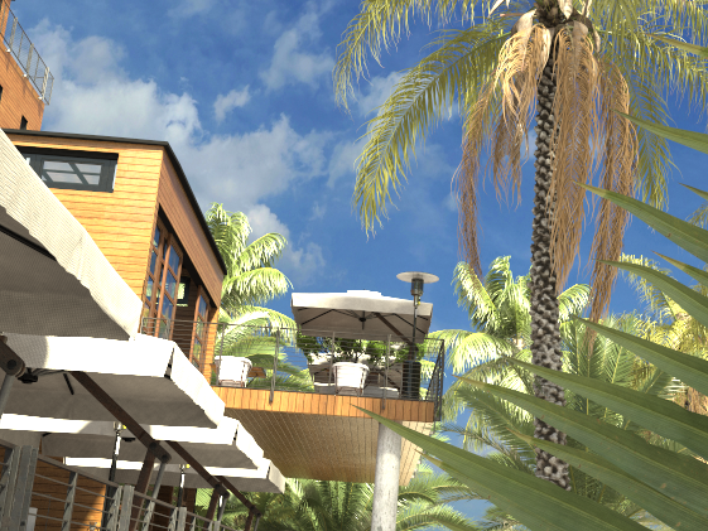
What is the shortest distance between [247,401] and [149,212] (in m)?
3.37

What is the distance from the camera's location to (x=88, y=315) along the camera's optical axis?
18.7ft

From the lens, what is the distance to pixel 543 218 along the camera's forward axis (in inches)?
570

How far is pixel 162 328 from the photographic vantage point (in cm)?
1975

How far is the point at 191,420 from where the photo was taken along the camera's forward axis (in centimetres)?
894

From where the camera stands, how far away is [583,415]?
1.68ft

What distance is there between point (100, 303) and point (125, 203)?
13293 mm

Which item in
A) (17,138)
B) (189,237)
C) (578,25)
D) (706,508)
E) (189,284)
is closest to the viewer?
(706,508)

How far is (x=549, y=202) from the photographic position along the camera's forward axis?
47.8 ft

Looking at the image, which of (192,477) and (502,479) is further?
(192,477)

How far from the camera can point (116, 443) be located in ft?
30.6

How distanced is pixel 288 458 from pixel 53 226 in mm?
20253

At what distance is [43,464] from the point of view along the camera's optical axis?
1681 centimetres

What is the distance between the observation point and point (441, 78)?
1705 centimetres

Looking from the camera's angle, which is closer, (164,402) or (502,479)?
(502,479)

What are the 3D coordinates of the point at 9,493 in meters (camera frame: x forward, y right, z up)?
(4.17, -1.25, -0.83)

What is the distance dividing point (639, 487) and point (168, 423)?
8648mm

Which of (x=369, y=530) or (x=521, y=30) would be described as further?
(x=369, y=530)

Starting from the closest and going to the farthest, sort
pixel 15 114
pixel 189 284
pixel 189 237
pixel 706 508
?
pixel 706 508 → pixel 189 237 → pixel 189 284 → pixel 15 114

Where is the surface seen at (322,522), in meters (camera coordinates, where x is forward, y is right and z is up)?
(30.53, -0.84, -6.96)

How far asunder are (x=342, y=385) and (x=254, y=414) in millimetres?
1782

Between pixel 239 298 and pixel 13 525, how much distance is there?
40.1m

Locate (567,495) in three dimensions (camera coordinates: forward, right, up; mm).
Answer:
(490, 94, -101)
